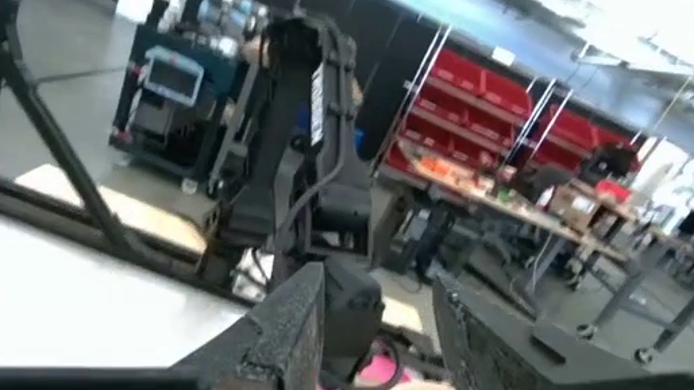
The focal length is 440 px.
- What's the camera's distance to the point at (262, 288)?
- That's 0.656 metres.
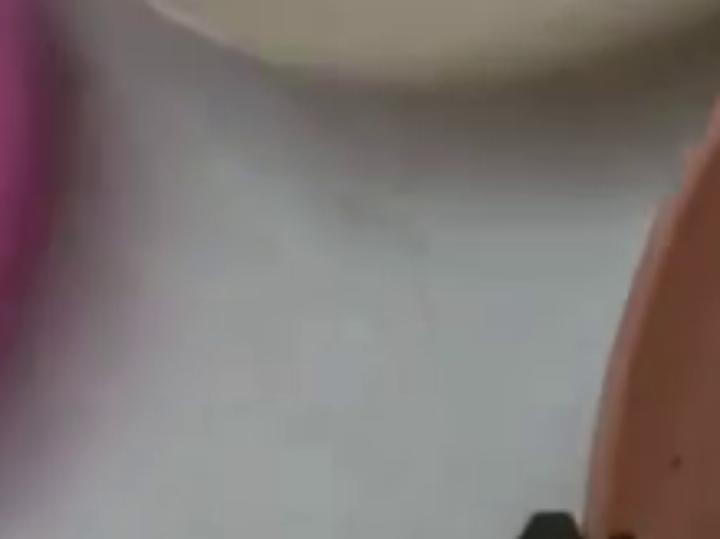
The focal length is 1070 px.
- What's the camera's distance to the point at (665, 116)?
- That's 0.187 metres.
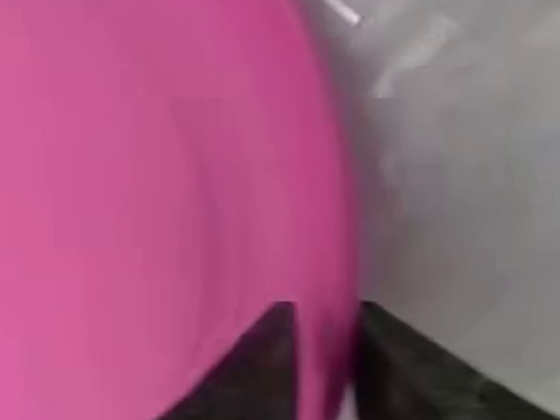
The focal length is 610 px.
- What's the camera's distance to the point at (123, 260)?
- That's 0.133 metres.
